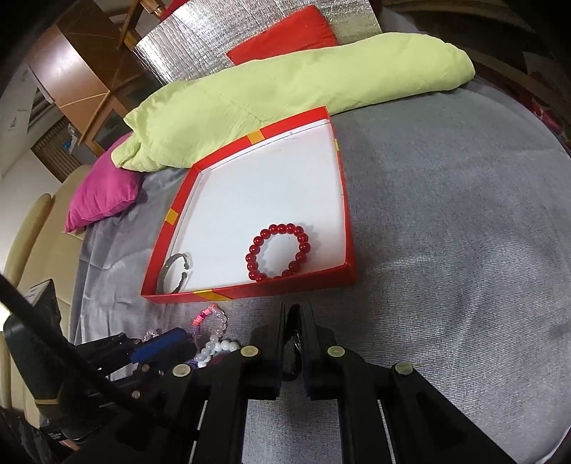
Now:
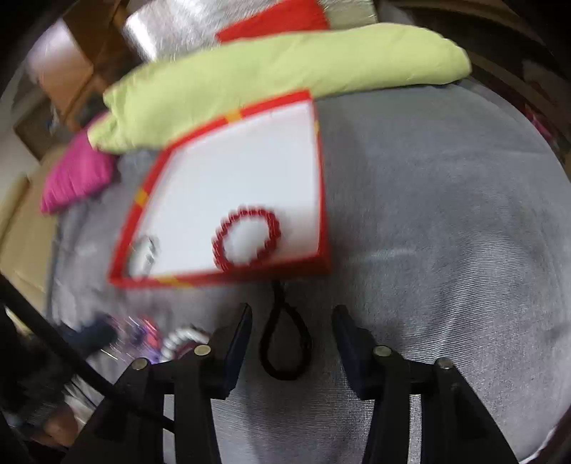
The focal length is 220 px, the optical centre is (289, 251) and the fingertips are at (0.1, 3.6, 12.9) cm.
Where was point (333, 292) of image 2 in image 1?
[360, 299]
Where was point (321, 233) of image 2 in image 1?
[347, 245]
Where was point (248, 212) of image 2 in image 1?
[279, 229]
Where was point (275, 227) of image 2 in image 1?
[305, 241]
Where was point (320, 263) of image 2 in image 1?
[347, 273]
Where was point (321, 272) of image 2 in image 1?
[348, 281]
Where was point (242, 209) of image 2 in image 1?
[272, 226]
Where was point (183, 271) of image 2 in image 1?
[218, 284]
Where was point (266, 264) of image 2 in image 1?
[298, 275]
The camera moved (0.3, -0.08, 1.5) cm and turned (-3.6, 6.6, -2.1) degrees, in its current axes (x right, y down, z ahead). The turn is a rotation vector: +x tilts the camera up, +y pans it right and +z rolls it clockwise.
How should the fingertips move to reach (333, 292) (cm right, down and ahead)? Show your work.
In image 1: (360, 299)
Lens distortion: small
With the camera's turn undone = (360, 299) rotated by (3.6, -6.6, 2.1) degrees = (331, 286)
Disparity in y = 286 − 292 = -6 px, too small to triangulate
Depth by eye ≈ 14.4 cm
Right of the camera ≈ 3.0 cm
Down from the camera ≈ 2.8 cm
Offset = (right, down, depth) − fingertips = (3.0, 2.8, 14.4) − (0.1, 3.6, 12.9) = (2.9, -0.8, 1.5) cm
Between the fingers? no
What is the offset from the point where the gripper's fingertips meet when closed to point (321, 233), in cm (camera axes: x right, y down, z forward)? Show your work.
In image 1: (347, 245)
Lens distortion: small
With the camera's turn undone = (347, 245) rotated by (3.6, -6.6, 2.1) degrees = (321, 233)
Disparity in x = 321 − 321 = 0 px, too small to triangulate
Depth by eye ≈ 12.8 cm
Right of the camera = (x − centre x) × depth ÷ focal length = (321 − 289) × 12.8 ÷ 220 = 1.9 cm
Down from the camera = (y − centre y) × depth ÷ focal length = (233 − 251) × 12.8 ÷ 220 = -1.0 cm
Offset = (right, down, depth) − fingertips = (1.9, -1.0, 12.8) − (0.1, 3.6, 12.9) = (1.8, -4.6, -0.1) cm
Between the fingers? no
